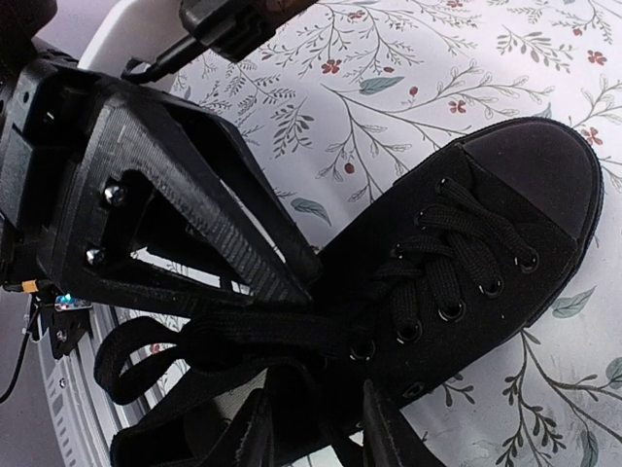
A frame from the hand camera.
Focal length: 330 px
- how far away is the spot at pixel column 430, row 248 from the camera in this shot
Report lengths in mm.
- 112 mm
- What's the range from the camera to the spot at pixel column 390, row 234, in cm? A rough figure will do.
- 13 cm
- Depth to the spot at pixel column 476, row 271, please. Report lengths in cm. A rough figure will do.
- 10 cm
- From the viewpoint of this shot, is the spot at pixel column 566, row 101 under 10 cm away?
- No
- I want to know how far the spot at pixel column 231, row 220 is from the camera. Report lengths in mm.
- 84 mm
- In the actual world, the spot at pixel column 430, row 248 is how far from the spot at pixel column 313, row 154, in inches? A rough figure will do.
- 5 in
